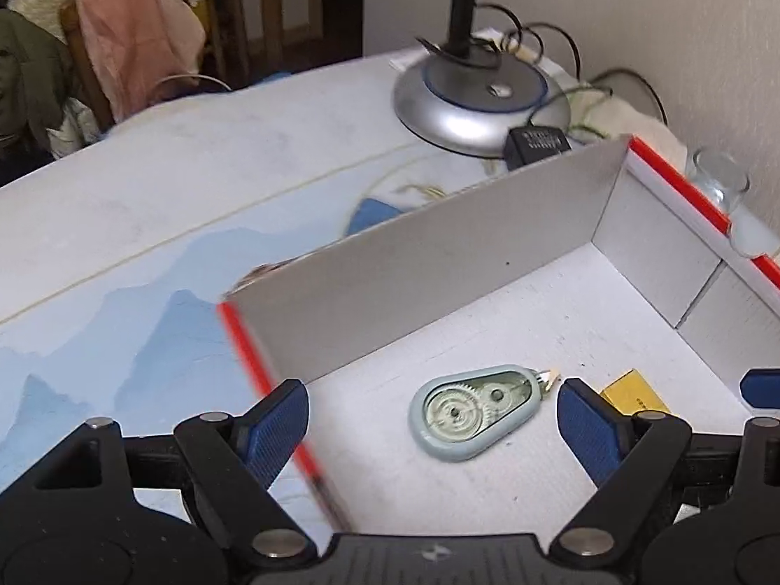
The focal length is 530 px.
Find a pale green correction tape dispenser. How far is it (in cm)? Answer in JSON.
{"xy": [457, 414], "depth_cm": 29.0}
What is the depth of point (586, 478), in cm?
28.3
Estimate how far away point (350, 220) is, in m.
0.401
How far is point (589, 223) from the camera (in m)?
0.380
